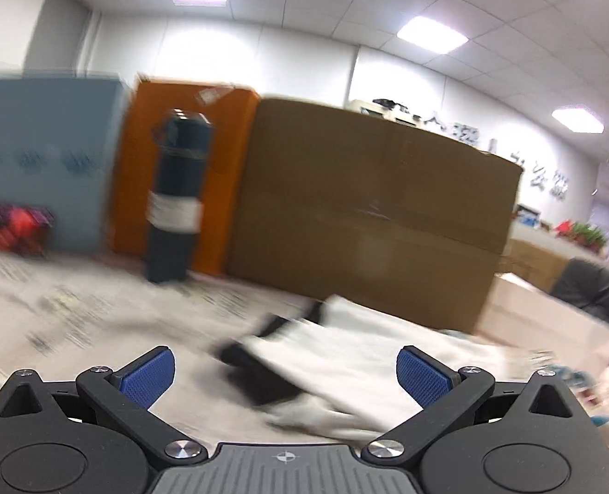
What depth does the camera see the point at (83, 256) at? approximately 44.2cm
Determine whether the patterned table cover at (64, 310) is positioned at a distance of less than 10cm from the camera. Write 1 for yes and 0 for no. 0
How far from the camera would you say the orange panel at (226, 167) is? approximately 47.5cm
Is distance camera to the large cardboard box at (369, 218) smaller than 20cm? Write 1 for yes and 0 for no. 0
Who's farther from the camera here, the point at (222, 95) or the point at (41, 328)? the point at (222, 95)
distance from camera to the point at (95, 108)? approximately 40.4cm
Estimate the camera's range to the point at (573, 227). approximately 305.2cm
